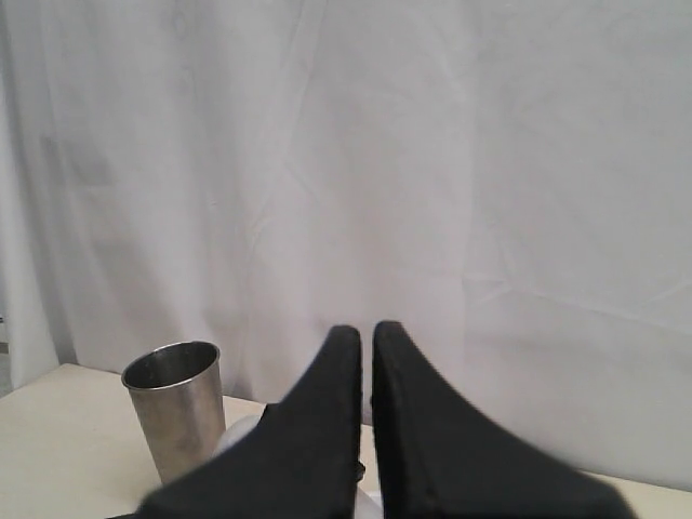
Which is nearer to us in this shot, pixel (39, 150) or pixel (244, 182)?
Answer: pixel (244, 182)
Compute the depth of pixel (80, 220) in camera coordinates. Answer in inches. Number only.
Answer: 28.9
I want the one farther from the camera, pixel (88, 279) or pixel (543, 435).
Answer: pixel (88, 279)
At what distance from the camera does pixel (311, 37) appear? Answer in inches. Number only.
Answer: 20.1
